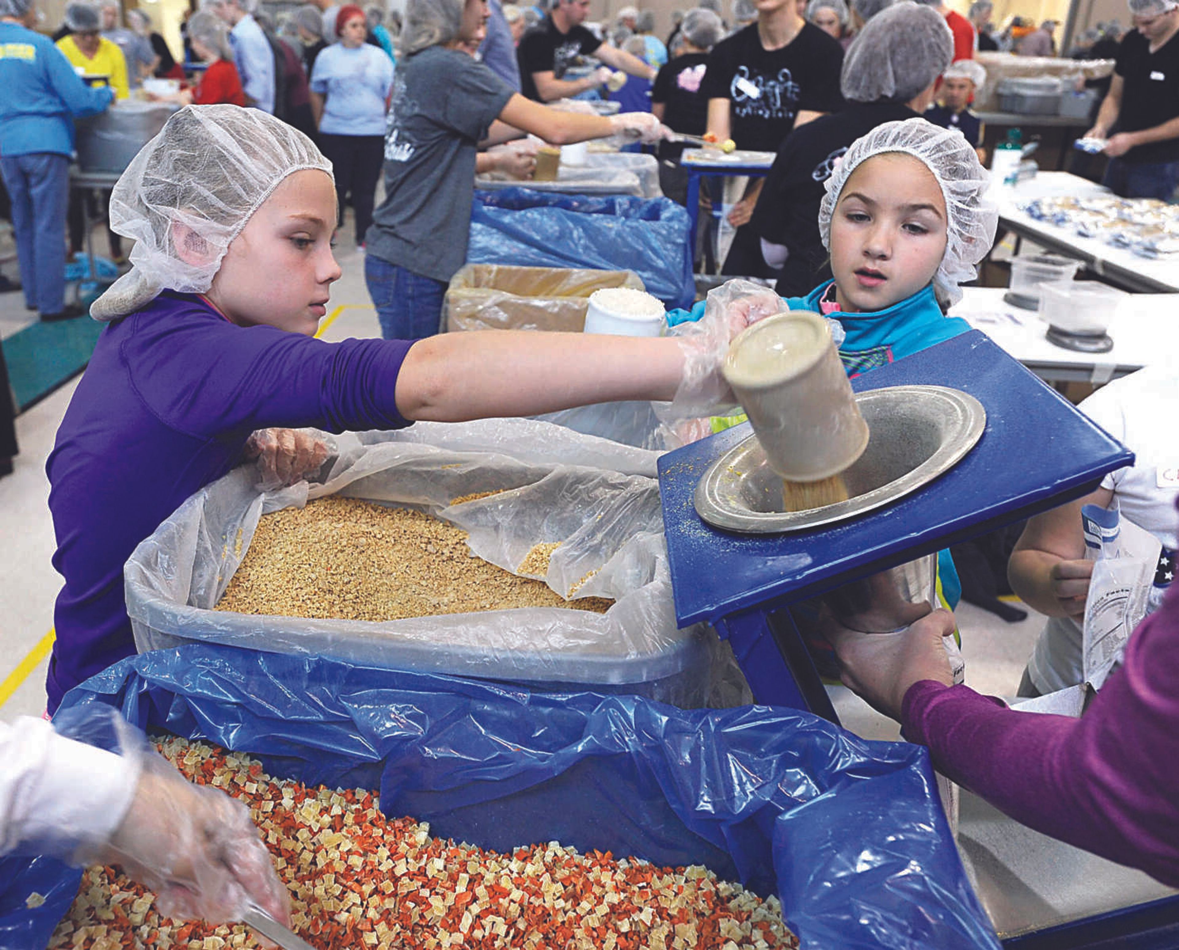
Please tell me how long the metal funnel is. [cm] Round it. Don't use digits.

twenty-nine centimetres

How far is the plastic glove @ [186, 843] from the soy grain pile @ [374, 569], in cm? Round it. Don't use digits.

fifty-one centimetres

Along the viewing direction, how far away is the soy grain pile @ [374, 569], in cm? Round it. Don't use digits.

one hundred forty-three centimetres

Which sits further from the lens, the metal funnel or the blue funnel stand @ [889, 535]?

the metal funnel

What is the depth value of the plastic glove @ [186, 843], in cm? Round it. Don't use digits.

ninety-five centimetres

